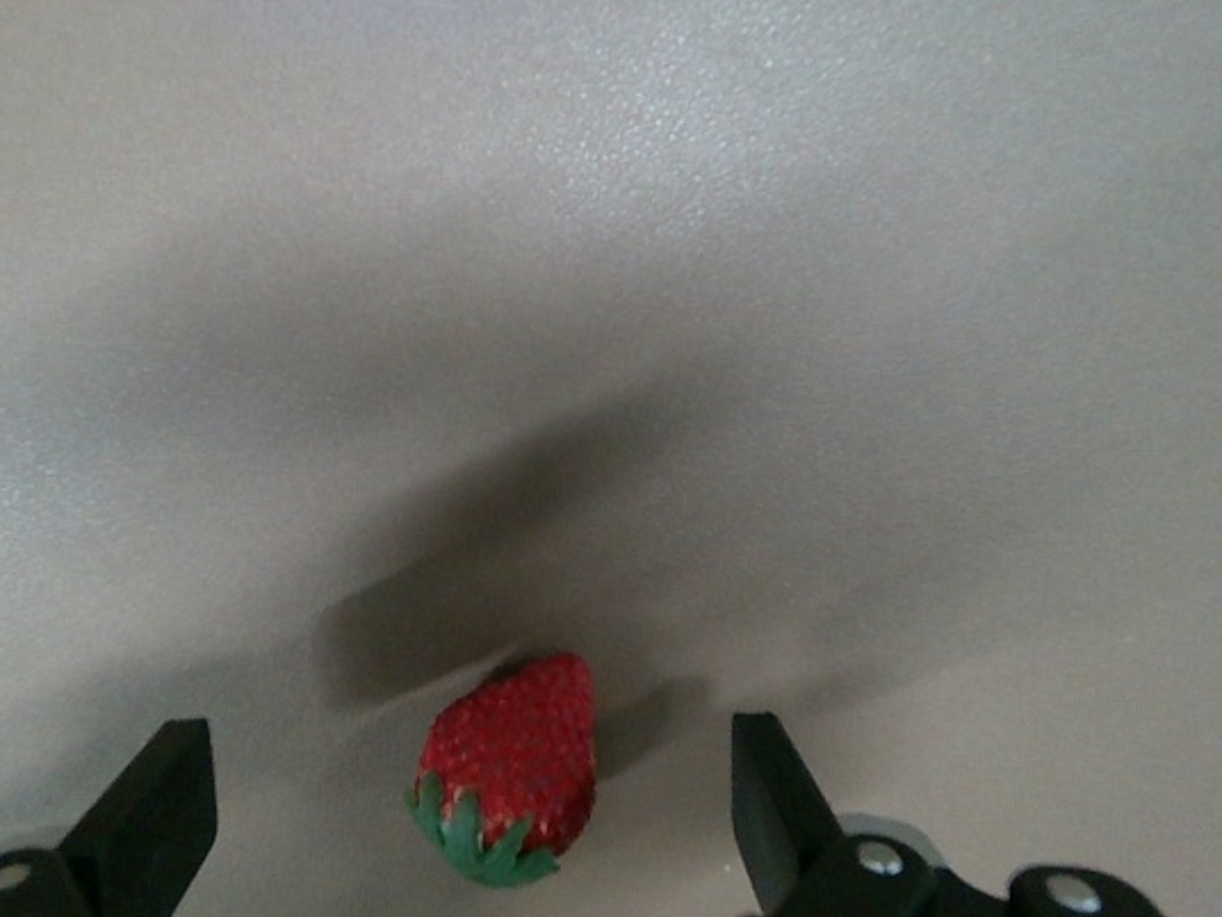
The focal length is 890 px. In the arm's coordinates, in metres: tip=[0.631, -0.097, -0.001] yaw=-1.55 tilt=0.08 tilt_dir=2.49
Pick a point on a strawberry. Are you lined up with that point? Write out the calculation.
Strawberry: pixel (504, 792)
Spot straight below the gripper: (474, 730)
Offset right in the picture ≈ 0.007 m
Offset up in the picture ≈ 0.000 m
Picture right, in the arm's axes = (cos(yaw), sin(yaw)) = (cos(-1.55), sin(-1.55)) = (0.021, -1.000)
Picture up, in the arm's axes = (-sin(yaw), cos(yaw)) = (1.000, 0.021)
Move = offset right × picture right + offset up × picture up = 0.007 × (0.021, -1.000) + 0.000 × (1.000, 0.021) = (0.000, -0.007) m
Goal = tip + move = (0.631, -0.097) + (0.000, -0.007) = (0.631, -0.104) m
Length of the move = √(0.000² + (-0.007)²) = 0.007 m
Lined up (within 0.02 m)? 0.007 < 0.02, so yes
